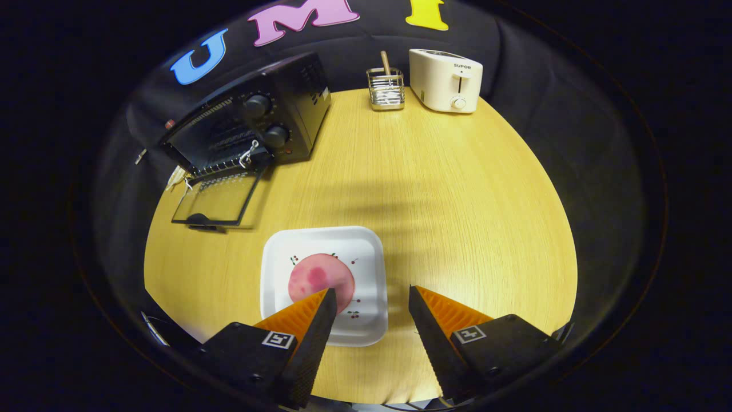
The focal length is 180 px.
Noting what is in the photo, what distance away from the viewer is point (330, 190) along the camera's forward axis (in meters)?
0.267

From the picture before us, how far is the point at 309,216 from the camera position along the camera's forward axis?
249 mm

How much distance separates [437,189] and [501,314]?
213mm

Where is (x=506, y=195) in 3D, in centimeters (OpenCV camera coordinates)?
(20.1, -2.2, 21.8)

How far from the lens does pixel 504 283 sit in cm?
16.0

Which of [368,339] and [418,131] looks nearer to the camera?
[368,339]

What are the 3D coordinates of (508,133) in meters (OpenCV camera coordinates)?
(0.306, -0.191, 0.288)

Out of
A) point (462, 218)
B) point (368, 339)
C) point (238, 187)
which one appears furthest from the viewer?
point (238, 187)

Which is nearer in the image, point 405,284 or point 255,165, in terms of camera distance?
point 405,284

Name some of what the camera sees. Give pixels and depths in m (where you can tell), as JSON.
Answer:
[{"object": "cream pop-up toaster", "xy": [446, 80], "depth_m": 0.250}, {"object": "wire holder", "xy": [386, 88]}, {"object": "black toaster oven", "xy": [251, 117], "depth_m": 0.187}, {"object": "white square plate", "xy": [366, 252], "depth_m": 0.209}]

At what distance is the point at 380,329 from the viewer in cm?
15.5

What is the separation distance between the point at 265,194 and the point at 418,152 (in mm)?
277

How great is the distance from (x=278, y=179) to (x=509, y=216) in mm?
378

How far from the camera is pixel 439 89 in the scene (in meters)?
0.279

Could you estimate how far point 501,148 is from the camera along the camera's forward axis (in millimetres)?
267

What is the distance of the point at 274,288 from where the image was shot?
0.196 meters

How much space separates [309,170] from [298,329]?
10.95 inches

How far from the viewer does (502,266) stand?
171 mm
